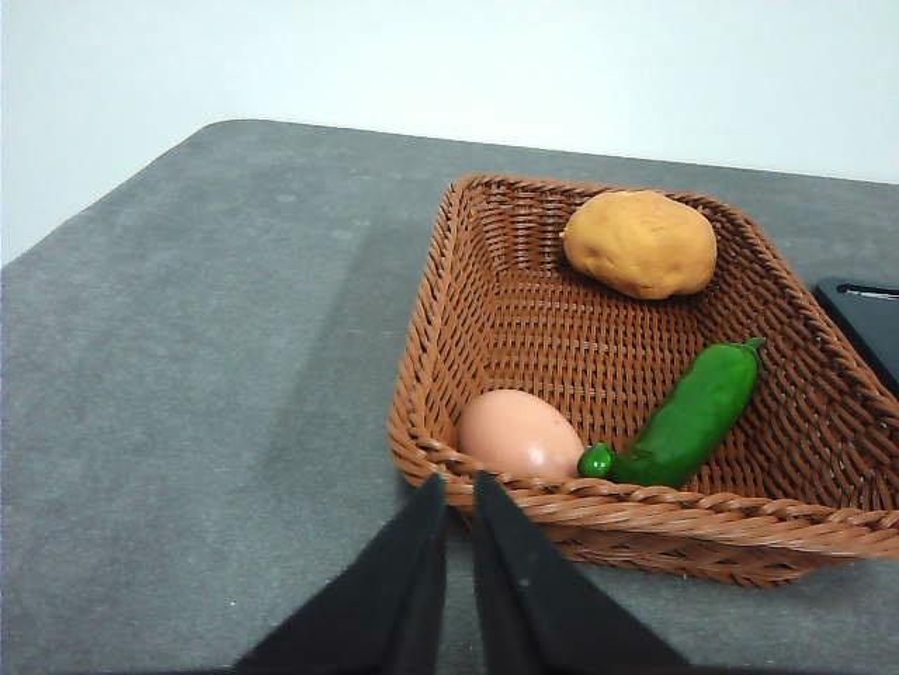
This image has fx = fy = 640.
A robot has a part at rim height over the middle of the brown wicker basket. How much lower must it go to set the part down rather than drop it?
2.1 inches

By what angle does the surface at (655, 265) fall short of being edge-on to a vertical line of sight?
1°

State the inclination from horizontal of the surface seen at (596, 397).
0°

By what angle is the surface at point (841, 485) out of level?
66°

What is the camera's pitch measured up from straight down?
57°

